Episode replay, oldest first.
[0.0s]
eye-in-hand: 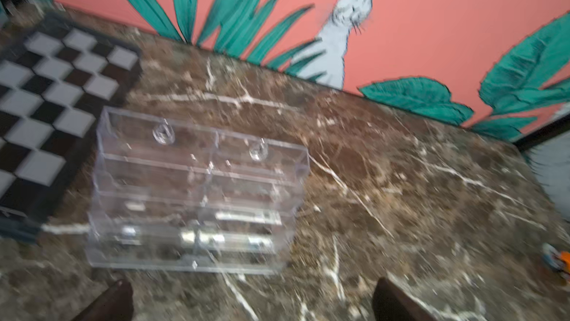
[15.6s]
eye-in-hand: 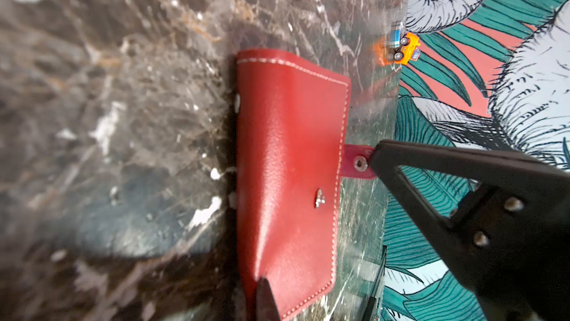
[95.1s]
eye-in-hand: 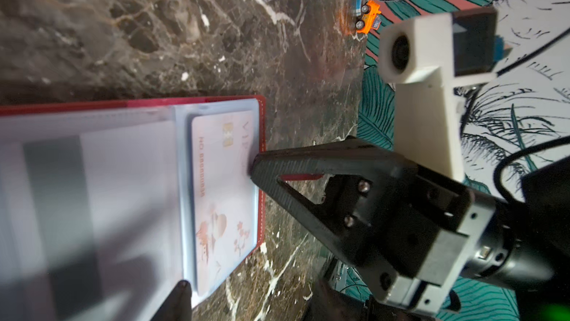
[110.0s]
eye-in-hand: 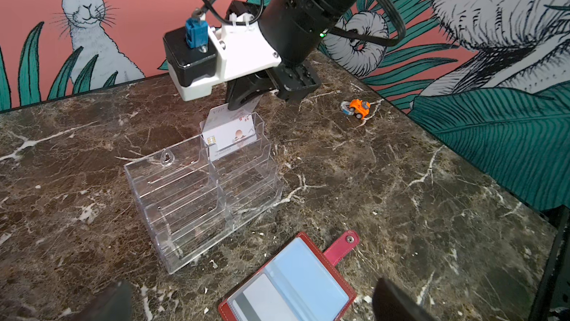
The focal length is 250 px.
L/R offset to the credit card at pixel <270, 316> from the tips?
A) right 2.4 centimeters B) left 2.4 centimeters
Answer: A
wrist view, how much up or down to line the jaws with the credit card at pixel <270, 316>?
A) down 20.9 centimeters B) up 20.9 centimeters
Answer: A
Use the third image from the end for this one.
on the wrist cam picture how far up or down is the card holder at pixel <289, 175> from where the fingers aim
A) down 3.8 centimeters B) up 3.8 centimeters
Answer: B
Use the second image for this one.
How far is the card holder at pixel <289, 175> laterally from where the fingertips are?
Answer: right 1.5 centimeters
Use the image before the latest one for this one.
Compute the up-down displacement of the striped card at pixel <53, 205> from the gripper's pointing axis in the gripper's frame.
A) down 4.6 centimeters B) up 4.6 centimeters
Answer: B
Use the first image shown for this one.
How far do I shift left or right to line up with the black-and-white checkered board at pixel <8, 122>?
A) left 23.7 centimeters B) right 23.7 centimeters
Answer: A
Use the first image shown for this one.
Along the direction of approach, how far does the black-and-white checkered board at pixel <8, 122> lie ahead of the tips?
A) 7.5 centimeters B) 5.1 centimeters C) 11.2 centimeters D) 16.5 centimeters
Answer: D
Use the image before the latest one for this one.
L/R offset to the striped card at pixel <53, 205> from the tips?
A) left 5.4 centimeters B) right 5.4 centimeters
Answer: A
